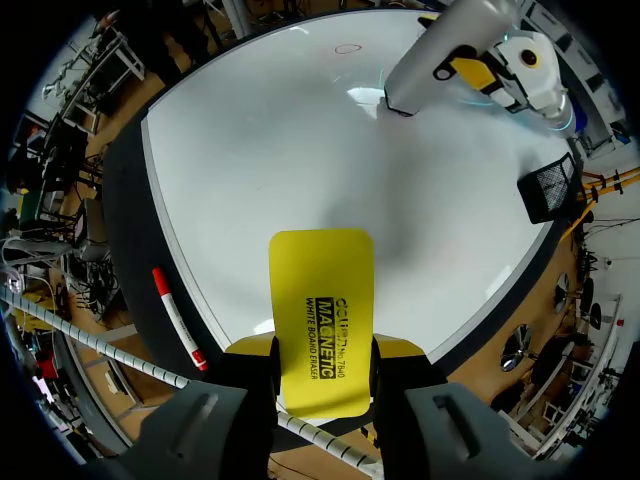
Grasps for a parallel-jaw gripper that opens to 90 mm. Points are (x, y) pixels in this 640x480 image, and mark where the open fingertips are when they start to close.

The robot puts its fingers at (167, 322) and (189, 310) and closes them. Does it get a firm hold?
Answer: Yes

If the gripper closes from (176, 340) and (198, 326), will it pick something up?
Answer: Yes

